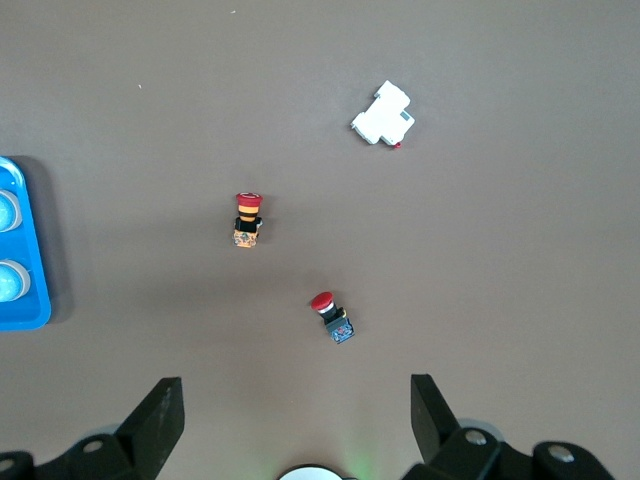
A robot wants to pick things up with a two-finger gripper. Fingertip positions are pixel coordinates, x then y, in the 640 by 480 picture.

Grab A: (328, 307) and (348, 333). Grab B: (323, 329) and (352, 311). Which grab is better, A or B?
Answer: B

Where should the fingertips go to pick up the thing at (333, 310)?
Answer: [[319, 323], [349, 304]]

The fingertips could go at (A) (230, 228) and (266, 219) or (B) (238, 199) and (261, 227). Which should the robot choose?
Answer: A

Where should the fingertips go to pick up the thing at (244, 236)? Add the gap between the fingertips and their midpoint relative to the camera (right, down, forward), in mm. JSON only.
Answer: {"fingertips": [[231, 216], [268, 222]], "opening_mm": 56, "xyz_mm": [-109, -34, 584]}

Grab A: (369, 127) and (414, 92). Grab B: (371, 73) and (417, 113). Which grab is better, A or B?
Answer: B

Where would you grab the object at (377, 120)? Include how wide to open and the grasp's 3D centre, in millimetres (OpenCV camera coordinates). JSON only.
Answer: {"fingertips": [[363, 101], [406, 139]], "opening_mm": 83, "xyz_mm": [91, -173, 556]}

